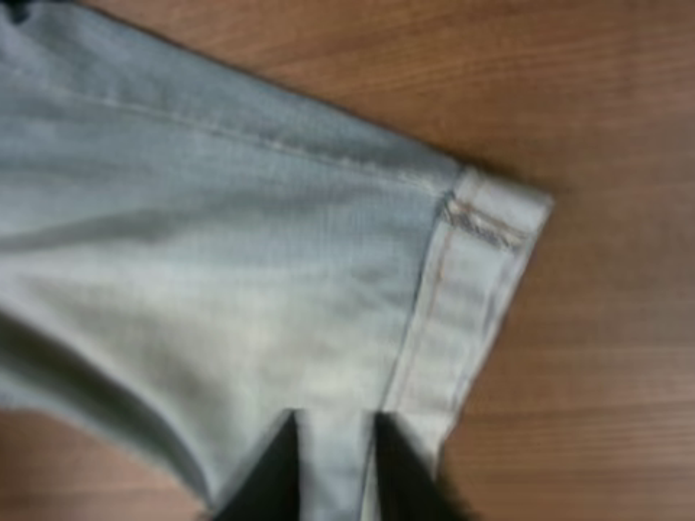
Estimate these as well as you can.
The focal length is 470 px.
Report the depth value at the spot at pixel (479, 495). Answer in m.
Somewhere near 0.232m.
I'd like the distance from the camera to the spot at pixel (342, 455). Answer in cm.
About 23.9cm.
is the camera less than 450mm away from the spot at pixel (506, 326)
yes
